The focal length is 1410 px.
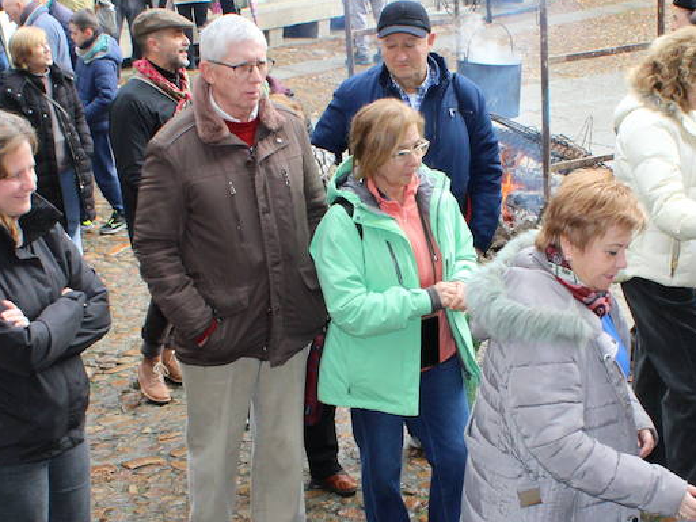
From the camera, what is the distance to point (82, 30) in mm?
10401

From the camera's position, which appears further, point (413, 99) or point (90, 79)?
point (90, 79)

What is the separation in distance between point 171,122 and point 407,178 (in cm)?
85

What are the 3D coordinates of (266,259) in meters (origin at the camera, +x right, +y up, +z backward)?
(-0.28, 0.00, -4.97)

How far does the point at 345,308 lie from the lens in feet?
15.6

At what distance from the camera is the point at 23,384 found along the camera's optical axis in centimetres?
416

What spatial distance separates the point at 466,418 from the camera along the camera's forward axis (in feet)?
17.6

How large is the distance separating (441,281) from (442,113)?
1273mm

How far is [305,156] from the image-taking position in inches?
206

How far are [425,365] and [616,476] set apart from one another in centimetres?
139

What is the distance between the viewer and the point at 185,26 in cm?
746

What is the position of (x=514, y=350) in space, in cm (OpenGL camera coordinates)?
(47, -25, -397)

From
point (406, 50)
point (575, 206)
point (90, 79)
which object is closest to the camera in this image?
point (575, 206)

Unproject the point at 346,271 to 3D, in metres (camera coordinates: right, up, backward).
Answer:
(0.00, -0.04, -4.80)

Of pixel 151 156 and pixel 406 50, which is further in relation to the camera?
pixel 406 50

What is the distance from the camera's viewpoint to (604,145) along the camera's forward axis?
39.6 feet

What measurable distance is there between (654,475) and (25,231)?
1.97m

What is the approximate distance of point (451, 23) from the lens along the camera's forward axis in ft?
43.4

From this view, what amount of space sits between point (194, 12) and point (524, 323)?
1368cm

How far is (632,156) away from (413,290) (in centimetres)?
122

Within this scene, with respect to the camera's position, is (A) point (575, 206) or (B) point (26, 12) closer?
(A) point (575, 206)

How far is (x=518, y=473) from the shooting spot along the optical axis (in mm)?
4026

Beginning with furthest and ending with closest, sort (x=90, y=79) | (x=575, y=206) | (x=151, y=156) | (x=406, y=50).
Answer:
1. (x=90, y=79)
2. (x=406, y=50)
3. (x=151, y=156)
4. (x=575, y=206)
